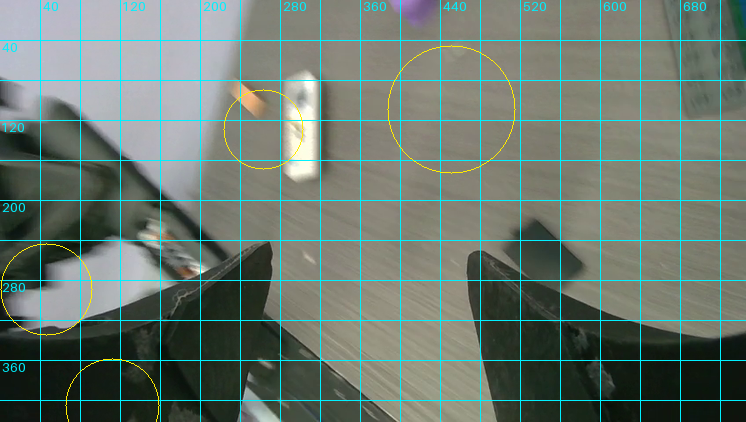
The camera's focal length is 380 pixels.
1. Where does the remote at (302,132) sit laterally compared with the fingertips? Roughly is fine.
Left by 0.09 meters.
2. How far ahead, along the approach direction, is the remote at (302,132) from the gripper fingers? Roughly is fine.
Approx. 0.30 meters.
